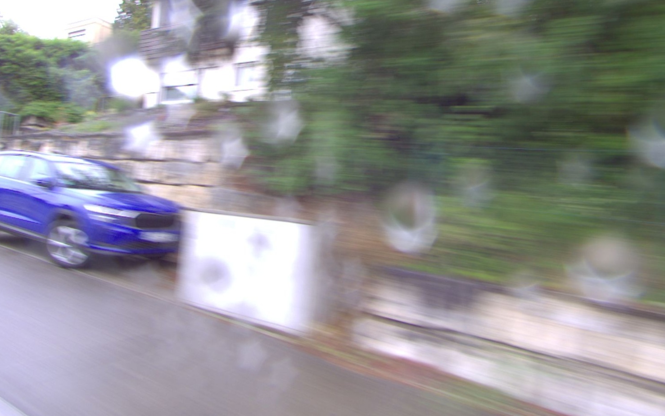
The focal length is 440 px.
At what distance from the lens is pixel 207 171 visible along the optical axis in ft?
29.0

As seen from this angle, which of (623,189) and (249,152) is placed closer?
(623,189)

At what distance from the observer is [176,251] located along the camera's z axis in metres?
7.26

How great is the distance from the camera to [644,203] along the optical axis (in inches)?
175

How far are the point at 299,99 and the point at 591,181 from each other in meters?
3.75

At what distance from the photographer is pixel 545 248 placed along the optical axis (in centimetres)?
468

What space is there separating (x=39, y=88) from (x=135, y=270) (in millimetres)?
13825

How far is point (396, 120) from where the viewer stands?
6.06 metres

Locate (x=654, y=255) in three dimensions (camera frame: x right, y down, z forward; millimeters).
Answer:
(3075, 435, 4182)

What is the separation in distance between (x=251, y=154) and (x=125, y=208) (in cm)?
204

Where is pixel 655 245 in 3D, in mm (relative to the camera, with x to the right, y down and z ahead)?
(3167, 351, 4296)

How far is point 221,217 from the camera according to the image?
5.25m

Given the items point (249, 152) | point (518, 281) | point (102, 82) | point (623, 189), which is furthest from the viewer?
point (102, 82)

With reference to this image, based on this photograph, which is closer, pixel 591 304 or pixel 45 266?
pixel 591 304

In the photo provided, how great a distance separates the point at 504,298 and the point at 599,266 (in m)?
1.10

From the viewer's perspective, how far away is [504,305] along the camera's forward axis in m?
3.78

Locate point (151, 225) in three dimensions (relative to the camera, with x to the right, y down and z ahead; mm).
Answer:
(-2853, 258, 7028)

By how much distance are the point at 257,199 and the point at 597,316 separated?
4812 mm

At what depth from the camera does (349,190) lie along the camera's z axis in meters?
6.55

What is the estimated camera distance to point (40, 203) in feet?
22.7

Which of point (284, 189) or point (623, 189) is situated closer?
point (623, 189)

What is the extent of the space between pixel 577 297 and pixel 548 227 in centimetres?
96

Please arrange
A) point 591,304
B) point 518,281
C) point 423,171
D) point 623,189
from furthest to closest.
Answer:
1. point 423,171
2. point 623,189
3. point 518,281
4. point 591,304
